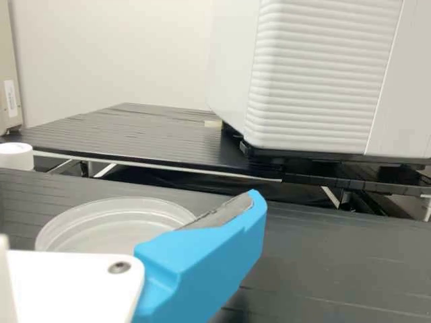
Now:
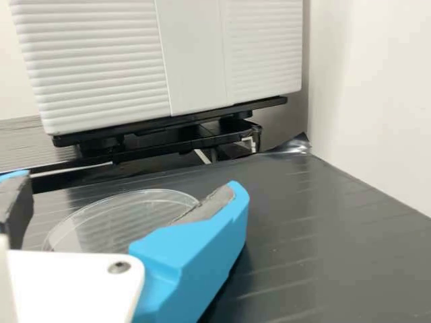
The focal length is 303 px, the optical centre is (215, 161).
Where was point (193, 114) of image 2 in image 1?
[381, 157]
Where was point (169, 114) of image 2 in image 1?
[362, 152]
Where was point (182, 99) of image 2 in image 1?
[381, 141]
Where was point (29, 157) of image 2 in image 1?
[204, 154]
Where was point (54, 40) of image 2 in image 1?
[292, 64]
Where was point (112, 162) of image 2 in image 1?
[280, 180]
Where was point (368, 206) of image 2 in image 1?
out of view
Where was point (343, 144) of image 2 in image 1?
out of view
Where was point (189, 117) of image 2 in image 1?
[375, 159]
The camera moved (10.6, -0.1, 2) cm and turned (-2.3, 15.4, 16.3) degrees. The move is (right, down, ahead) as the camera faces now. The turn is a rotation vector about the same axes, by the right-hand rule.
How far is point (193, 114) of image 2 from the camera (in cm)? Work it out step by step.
Same point in image 1: (381, 157)
Lens distortion: small
Without the rotation = (381, 157) rotated by (2.3, -15.4, -16.3) degrees = (280, 115)
Parallax in x = 280 - 193 = 87 px
Pixels from centre = 280 - 215 = 65 px
Depth = (focal length · move right - pixels from centre · move ahead) / parallax = (303 · 10.6 - 65 · 2) / 87 = (3211.8 - 130) / 87 = 3081.8 / 87 = 35.4 cm
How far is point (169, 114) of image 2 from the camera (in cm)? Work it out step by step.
Same point in image 1: (362, 152)
Lens distortion: small
Without the rotation = (362, 152) rotated by (2.3, -15.4, -16.3) degrees = (263, 114)
Parallax in x = 263 - 169 = 94 px
Pixels from centre = 263 - 215 = 48 px
Depth = (focal length · move right - pixels from centre · move ahead) / parallax = (303 · 10.6 - 48 · 2) / 94 = (3211.8 - 96) / 94 = 3115.8 / 94 = 33.1 cm
